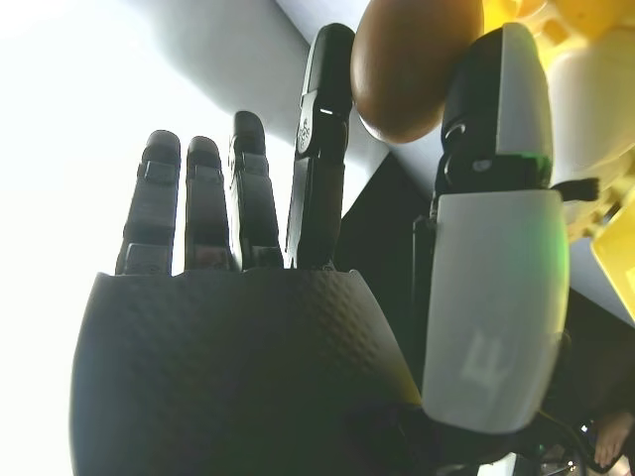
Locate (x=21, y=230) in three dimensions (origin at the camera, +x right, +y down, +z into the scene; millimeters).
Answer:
(-279, -15, 280)

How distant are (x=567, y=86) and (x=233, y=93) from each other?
31.9cm

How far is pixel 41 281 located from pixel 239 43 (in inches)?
12.53

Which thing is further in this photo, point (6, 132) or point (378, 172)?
point (378, 172)

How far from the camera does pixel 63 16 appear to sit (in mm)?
223

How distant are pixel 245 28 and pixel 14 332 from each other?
15.76 inches

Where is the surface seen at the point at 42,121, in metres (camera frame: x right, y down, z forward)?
(-0.232, -0.105, 0.250)

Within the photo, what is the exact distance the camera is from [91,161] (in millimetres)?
289

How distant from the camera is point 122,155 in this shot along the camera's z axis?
303 millimetres

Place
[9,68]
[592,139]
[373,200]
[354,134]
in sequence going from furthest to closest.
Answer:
[373,200]
[354,134]
[9,68]
[592,139]

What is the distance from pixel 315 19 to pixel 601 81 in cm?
24.2

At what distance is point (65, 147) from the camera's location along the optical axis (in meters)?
0.270

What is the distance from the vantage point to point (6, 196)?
261 mm

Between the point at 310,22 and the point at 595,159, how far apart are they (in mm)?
267

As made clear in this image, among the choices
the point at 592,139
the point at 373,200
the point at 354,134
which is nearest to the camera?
the point at 592,139

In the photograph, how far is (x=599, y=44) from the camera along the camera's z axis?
8.5 centimetres

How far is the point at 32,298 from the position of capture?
315 mm

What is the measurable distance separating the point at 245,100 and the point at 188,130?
0.239ft

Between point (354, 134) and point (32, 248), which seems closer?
point (32, 248)

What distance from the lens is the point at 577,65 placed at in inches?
3.61

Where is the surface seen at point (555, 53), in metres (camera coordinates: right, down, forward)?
(0.073, -0.061, 0.094)

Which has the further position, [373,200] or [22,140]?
[373,200]

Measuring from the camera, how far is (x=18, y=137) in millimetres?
246
